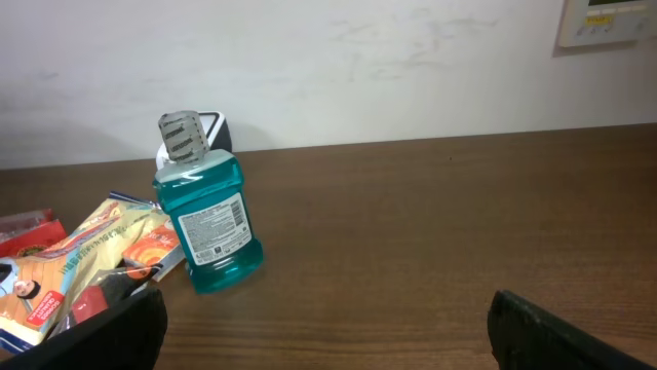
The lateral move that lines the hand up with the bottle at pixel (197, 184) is 11 cm left.
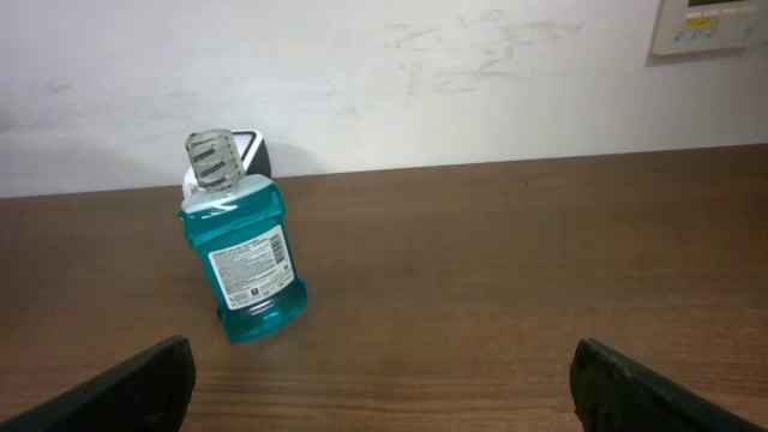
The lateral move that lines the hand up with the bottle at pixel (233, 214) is 11 cm left.
